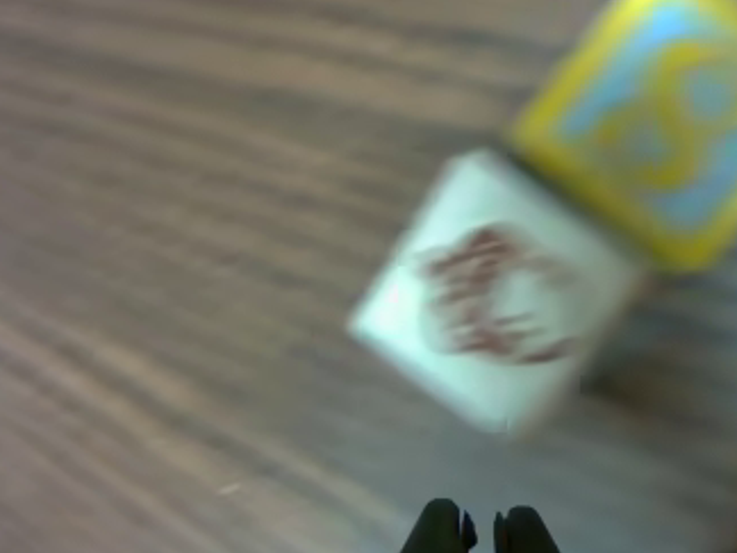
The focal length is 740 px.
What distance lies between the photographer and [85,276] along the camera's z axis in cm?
16.3

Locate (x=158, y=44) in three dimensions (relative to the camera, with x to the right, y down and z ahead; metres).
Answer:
(-0.040, -0.046, 0.154)

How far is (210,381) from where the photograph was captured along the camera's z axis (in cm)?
15.3

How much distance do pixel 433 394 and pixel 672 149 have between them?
0.07 meters

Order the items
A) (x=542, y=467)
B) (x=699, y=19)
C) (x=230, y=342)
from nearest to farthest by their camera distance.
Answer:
(x=699, y=19)
(x=542, y=467)
(x=230, y=342)

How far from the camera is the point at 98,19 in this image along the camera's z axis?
159 millimetres

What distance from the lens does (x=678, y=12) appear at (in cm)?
8.8

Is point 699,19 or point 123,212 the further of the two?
point 123,212

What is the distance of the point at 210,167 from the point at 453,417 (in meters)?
0.07

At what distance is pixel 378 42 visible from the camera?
13.6 cm

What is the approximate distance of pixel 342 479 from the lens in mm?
142

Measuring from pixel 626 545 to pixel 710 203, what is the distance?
65 millimetres

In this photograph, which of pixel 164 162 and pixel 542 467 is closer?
pixel 542 467

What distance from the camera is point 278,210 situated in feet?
0.48

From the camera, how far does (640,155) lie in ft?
0.30

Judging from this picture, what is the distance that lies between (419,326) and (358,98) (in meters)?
0.05

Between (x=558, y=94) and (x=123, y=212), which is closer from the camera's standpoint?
(x=558, y=94)

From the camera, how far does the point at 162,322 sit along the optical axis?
156 mm

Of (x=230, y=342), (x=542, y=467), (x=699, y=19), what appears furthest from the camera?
(x=230, y=342)

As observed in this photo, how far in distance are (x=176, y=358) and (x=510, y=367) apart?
80 millimetres

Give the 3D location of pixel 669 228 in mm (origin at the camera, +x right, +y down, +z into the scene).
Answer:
(39, -6, 90)

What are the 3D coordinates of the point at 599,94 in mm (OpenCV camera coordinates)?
(30, -24, 92)

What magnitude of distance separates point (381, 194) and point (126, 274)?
0.06 metres
